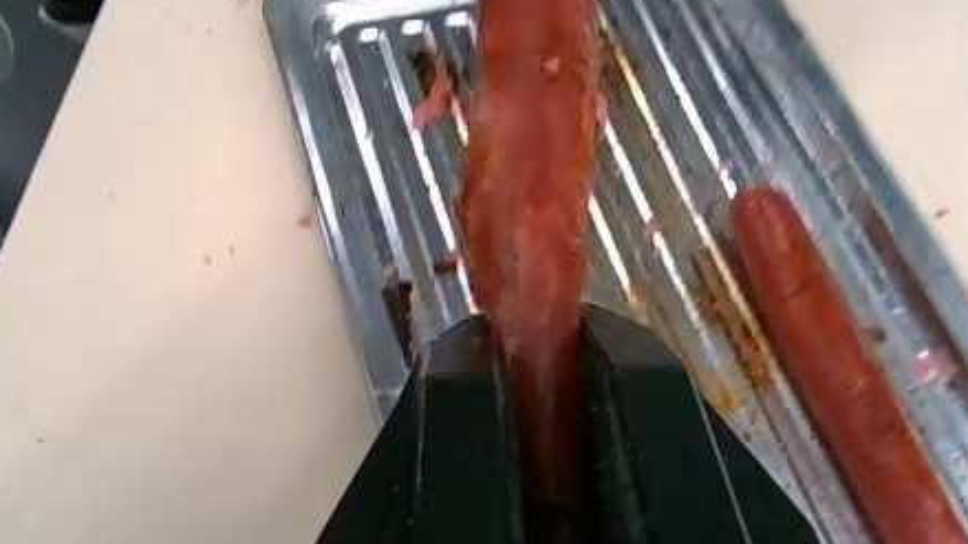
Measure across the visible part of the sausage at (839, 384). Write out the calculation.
True size ≈ 1.7 cm
Edges: (803, 404), (875, 366)
Size in pixels = √((875 - 803)² + (404 - 366)²) = 81 px
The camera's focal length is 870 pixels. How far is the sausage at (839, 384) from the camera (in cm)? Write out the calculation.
Distance from the camera = focal length × true size / size in pixels = 870 × 1.7 / 81 = 18.3 cm
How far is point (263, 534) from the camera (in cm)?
17.6
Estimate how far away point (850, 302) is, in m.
0.20
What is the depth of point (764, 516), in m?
0.07
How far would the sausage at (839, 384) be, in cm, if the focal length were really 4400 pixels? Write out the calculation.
Distance from the camera = focal length × true size / size in pixels = 4400 × 1.7 / 81 = 92.3 cm
